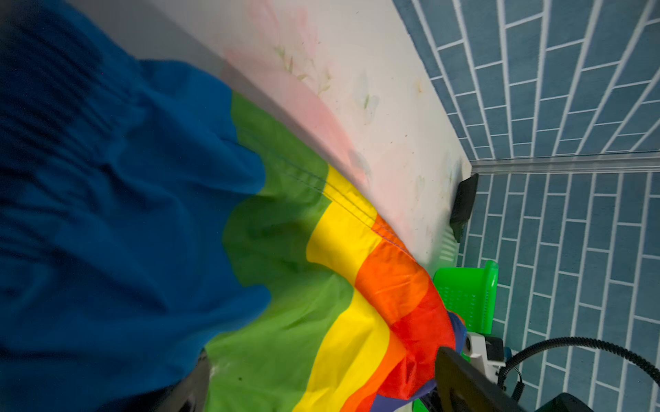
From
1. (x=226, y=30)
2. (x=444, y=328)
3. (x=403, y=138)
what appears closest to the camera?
(x=226, y=30)

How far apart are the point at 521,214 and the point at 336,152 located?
705mm

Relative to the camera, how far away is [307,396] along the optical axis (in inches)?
6.40

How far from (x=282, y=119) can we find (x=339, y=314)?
5.48 inches

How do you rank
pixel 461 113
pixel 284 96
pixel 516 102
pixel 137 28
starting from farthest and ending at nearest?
pixel 461 113
pixel 516 102
pixel 284 96
pixel 137 28

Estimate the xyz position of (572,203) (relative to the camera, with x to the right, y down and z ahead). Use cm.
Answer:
(64.3, -4.6, 59.3)

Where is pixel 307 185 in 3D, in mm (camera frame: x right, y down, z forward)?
(-11, -23, 161)

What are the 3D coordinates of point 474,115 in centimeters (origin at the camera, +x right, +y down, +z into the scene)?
(31.9, -20.7, 48.3)

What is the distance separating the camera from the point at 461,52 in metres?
0.34

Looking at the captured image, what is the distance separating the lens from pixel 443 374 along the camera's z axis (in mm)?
87

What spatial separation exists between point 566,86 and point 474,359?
16.49 inches

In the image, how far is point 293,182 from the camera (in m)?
0.15

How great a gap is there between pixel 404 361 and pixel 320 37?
28.6cm

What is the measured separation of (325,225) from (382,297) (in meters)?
0.11

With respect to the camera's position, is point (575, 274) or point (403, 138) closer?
point (403, 138)

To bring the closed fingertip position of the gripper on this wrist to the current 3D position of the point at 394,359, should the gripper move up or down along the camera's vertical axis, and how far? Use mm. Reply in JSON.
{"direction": "down", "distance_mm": 69}

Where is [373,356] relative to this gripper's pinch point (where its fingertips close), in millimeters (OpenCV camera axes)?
(45, 55, 102)

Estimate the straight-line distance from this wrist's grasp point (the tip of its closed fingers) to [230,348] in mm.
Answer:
61

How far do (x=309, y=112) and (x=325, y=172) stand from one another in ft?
0.17

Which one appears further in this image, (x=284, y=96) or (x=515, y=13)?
(x=515, y=13)

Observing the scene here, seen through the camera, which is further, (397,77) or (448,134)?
(448,134)

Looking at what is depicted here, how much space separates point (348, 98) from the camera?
222 millimetres

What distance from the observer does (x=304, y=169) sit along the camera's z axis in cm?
16.0

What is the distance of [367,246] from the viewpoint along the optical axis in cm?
21.5

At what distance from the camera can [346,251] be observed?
0.639 ft

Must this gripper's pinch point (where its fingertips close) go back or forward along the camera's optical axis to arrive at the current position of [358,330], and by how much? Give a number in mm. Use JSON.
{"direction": "forward", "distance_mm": 90}

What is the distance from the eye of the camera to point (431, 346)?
0.830 feet
